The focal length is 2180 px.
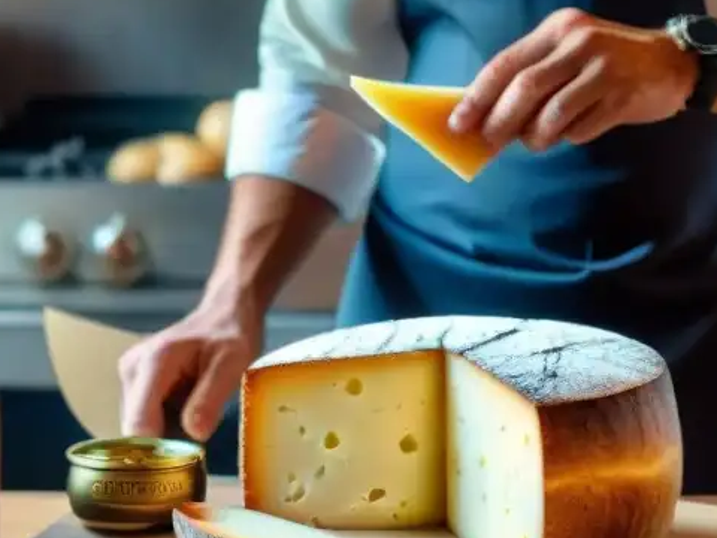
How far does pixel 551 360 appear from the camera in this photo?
1.49 metres

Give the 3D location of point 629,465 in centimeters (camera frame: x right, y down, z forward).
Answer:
(18, 13, 142)

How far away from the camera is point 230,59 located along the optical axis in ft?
11.1

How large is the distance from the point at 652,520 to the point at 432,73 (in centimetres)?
76

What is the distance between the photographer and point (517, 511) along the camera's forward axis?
1429 mm

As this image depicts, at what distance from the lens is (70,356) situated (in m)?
1.82

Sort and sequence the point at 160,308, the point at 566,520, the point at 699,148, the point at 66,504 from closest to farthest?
the point at 566,520 < the point at 66,504 < the point at 699,148 < the point at 160,308

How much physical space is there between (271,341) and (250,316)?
2.80 feet

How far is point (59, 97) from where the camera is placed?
3.37 m

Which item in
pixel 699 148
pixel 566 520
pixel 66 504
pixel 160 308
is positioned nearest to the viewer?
pixel 566 520

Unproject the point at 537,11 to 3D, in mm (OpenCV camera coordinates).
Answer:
(166, -240, 2025)

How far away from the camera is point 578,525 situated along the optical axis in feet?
4.57

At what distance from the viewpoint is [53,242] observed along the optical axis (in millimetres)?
2788

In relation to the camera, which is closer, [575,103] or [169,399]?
[575,103]

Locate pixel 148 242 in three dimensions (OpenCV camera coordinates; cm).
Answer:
(-27, -3, 281)

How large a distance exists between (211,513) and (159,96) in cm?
200

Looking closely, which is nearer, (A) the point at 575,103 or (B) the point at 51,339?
(A) the point at 575,103

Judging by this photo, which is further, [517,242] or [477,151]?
[517,242]

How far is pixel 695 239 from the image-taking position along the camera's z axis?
203 centimetres

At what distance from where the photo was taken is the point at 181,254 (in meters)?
2.81

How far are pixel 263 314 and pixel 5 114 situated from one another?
154 centimetres

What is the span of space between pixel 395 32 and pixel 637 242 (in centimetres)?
33

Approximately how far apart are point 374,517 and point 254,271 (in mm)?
458
